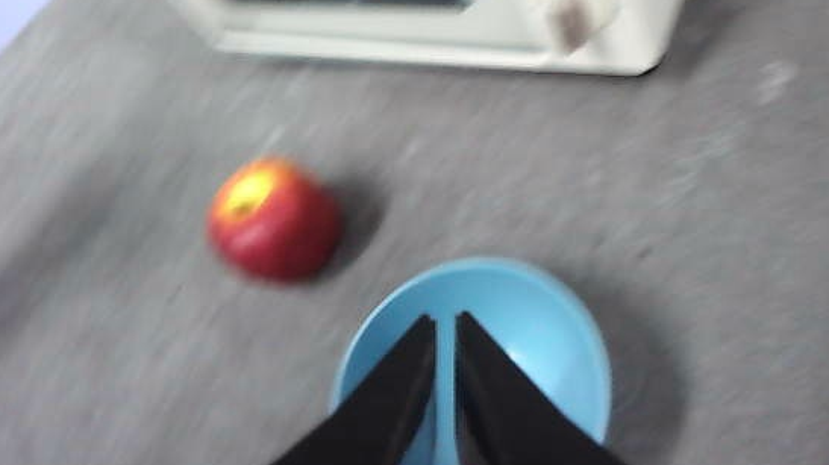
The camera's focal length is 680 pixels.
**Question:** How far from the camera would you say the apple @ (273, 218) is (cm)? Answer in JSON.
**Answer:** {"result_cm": 37.5}

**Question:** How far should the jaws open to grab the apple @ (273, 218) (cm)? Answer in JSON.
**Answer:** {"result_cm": 7.4}

